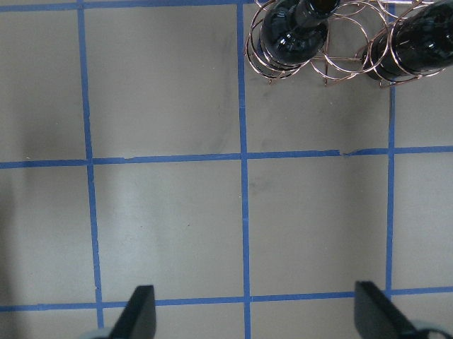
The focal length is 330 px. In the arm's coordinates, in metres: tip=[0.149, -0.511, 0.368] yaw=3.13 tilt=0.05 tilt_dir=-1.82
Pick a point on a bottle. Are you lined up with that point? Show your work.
Bottle: at (293, 34)
Where the gripper would land: (233, 196)
Error right in the picture ≈ 0.059 m
Error up in the picture ≈ 0.187 m
Picture right, in the arm's axes = (cos(yaw), sin(yaw)) = (cos(3.13), sin(3.13)) = (-1.000, 0.012)
Picture up, in the arm's axes = (-sin(yaw), cos(yaw)) = (-0.012, -1.000)
Move = error right · picture right + error up · picture up = 0.059 · (-1.000, 0.012) + 0.187 · (-0.012, -1.000) = (-0.061, -0.186) m
New position = tip + move = (0.149, -0.511) + (-0.061, -0.186) = (0.088, -0.697) m
Distance to move = √((-0.061)² + (-0.186)²) = 0.196 m
Lined up (within 0.02 m)? 0.196 ≥ 0.02, so no
